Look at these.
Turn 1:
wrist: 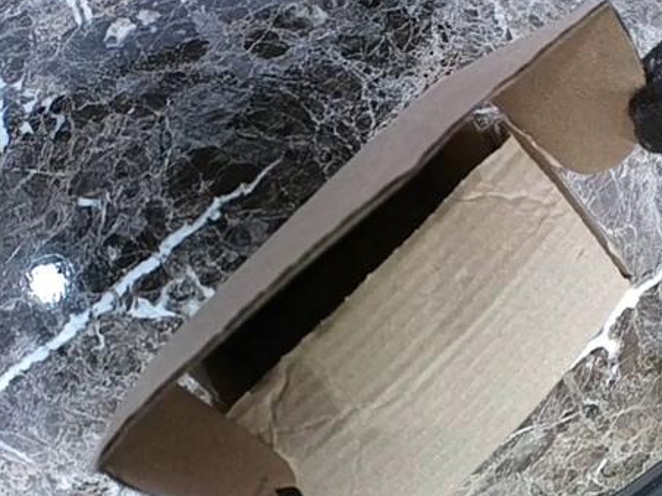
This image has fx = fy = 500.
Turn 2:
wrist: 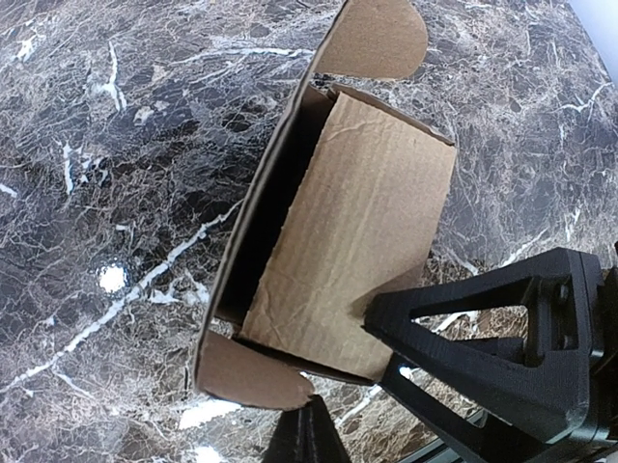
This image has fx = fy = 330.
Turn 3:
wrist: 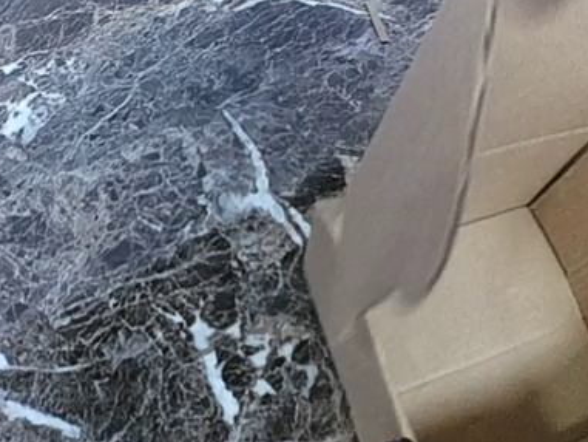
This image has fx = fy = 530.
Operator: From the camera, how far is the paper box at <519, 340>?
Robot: 18.8 cm.
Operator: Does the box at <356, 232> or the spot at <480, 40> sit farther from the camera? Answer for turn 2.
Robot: The spot at <480, 40>.
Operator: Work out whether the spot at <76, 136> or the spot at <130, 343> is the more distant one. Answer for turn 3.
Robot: The spot at <76, 136>.
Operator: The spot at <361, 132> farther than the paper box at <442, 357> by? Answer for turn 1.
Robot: 10.2 cm.
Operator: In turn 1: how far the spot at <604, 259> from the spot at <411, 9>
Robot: 16.0 cm.
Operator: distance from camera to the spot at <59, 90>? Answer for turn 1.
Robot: 20.2 cm.
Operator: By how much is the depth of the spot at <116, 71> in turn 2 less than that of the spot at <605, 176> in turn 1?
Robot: 3.2 cm.
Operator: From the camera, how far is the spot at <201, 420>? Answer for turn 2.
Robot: 20.4 cm.
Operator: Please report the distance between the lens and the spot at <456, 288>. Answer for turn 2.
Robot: 10.8 cm.
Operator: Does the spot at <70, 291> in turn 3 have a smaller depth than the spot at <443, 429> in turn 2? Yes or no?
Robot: No.
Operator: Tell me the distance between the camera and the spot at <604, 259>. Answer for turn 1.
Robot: 12.4 cm.
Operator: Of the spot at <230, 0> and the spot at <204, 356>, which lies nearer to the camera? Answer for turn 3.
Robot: The spot at <204, 356>.
